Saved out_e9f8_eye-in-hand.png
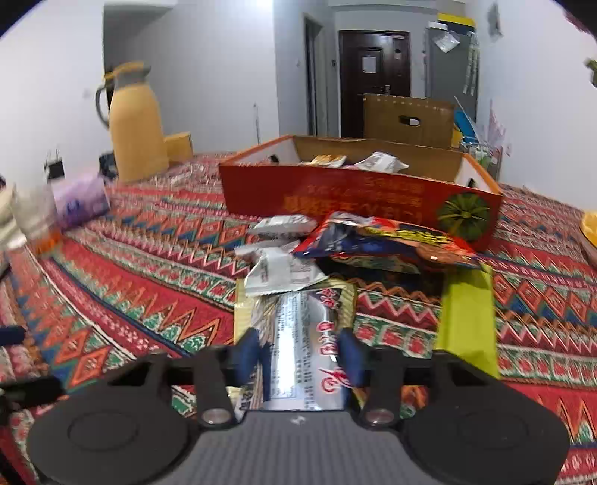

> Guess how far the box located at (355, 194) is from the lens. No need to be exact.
It's 1 foot away.
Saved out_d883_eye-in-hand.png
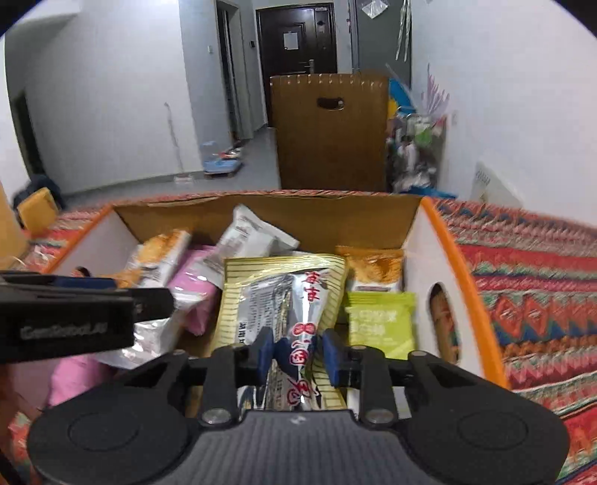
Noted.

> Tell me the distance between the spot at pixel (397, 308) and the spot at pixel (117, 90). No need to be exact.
roughly 10 feet
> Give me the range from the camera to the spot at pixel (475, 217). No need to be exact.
Around 1 foot.
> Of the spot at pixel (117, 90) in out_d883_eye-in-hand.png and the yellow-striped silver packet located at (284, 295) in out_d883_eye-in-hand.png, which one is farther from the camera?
Looks like the spot at pixel (117, 90) in out_d883_eye-in-hand.png.
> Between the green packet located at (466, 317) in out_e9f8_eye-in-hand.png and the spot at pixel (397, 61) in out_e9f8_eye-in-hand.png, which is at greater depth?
The spot at pixel (397, 61) in out_e9f8_eye-in-hand.png lies farther out.
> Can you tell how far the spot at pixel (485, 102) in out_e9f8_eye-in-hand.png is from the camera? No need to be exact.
The depth is 6 feet.
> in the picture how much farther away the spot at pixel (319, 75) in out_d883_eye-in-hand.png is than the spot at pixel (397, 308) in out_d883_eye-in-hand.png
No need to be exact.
The gap is 2 feet.
